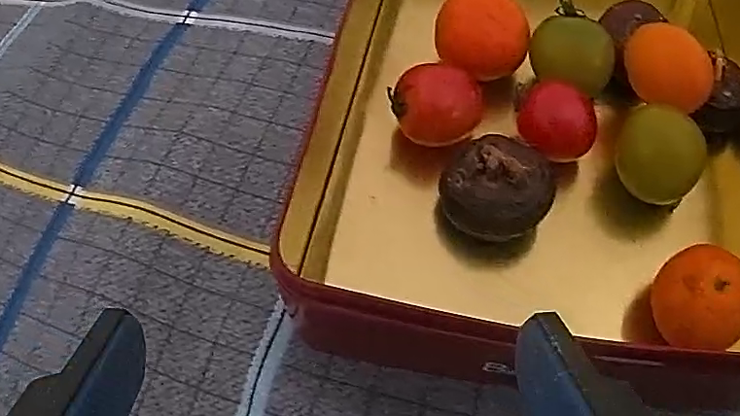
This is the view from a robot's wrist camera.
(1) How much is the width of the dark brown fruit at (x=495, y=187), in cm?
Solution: 3.8 centimetres
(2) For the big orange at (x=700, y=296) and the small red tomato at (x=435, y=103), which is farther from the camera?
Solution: the small red tomato
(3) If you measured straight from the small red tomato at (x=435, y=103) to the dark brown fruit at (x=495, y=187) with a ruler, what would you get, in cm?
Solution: 3.9 centimetres
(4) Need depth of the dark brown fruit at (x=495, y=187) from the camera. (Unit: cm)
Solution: 19.1 centimetres
